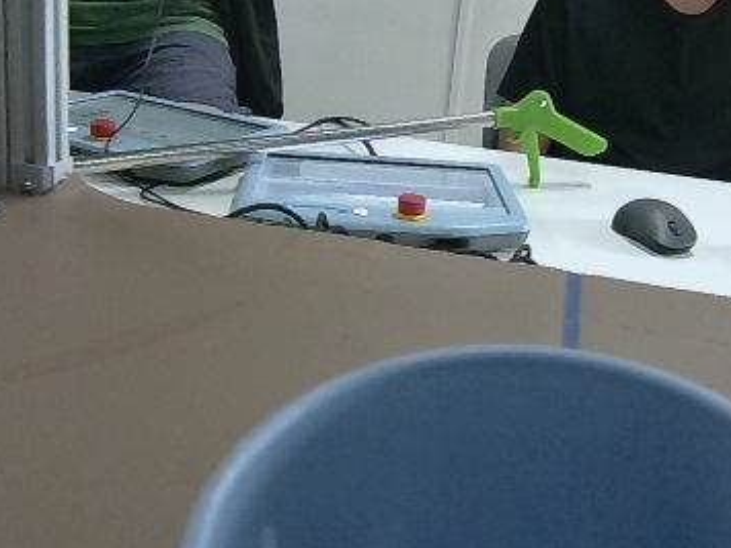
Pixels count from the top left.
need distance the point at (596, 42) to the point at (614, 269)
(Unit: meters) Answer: Just about 0.614 m.
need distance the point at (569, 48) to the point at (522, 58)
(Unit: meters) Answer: Just about 0.090 m.
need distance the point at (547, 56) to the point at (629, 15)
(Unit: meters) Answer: Just about 0.141 m.
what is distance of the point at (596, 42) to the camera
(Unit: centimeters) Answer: The camera is 143.5 cm from the point at (596, 42).
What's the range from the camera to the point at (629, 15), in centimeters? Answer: 142.9 cm, roughly.
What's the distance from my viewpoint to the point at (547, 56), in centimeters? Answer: Somewhere near 147.3 cm.
